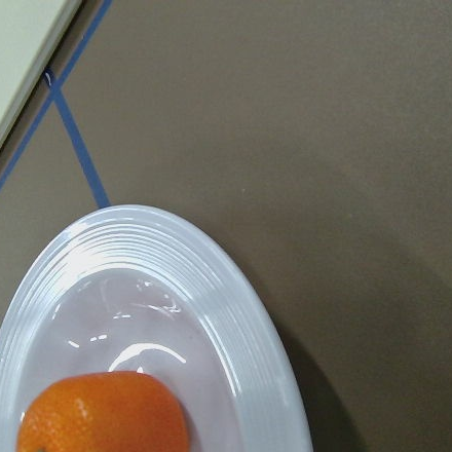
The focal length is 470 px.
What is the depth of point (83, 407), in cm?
17.4
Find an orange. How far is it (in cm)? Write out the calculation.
Location: (101, 431)
Edge pixels: (19, 432), (186, 432)
Size in the image = 186 − 19 = 167 px
Physical size ≈ 6.5 cm
Depth = focal length × physical size ÷ size in the image = 470 × 6.5 ÷ 167 = 18.3 cm
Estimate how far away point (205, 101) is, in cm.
24.3
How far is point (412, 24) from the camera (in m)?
0.175
